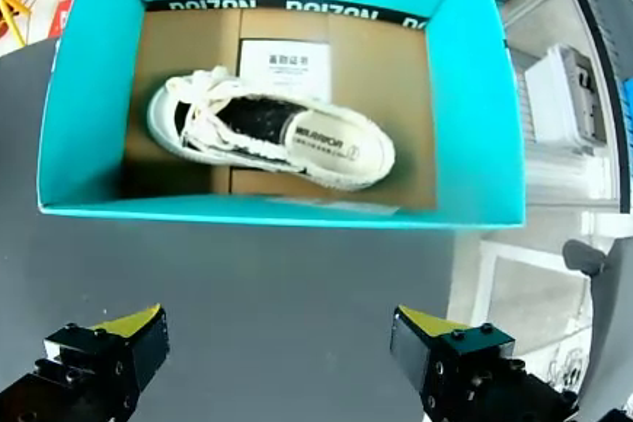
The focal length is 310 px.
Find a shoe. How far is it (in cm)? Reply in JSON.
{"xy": [214, 121], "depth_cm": 25.6}
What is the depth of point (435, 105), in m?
0.334
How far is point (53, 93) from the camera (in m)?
0.193
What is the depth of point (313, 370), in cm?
35.0
